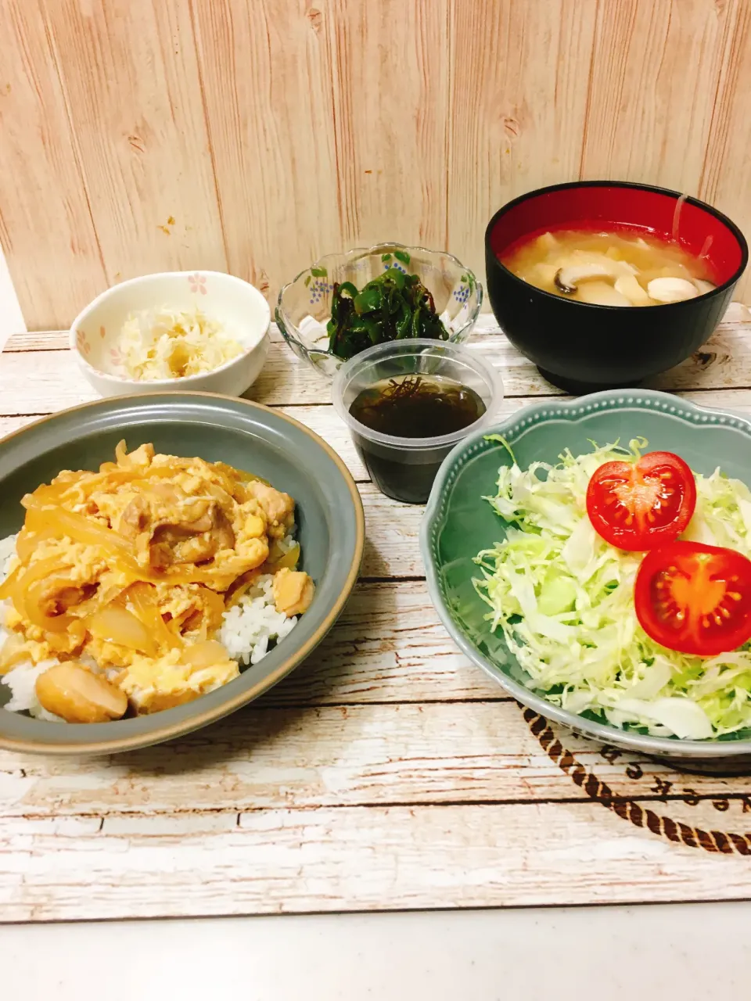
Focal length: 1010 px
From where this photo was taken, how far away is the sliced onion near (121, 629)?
37.4 centimeters
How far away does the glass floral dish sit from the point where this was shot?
55.7 centimeters
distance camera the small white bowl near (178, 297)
54.1 centimeters
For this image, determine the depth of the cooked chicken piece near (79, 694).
35.1 centimeters
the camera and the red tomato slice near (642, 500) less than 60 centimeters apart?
yes
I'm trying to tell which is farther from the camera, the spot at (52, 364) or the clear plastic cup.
the spot at (52, 364)
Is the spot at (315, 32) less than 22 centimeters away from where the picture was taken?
no
